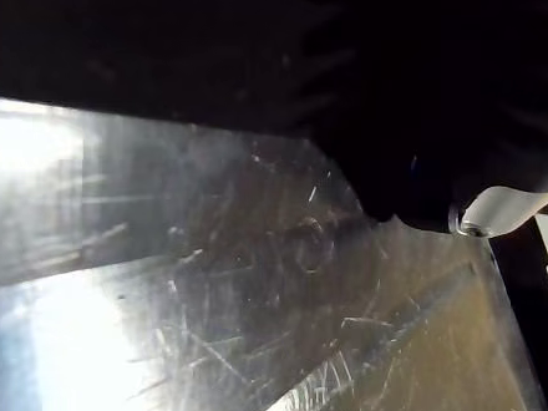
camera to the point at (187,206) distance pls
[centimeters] 8.7 cm
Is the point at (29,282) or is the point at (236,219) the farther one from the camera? the point at (236,219)
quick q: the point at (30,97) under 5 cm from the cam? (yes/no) no
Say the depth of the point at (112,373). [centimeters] 7.2 cm
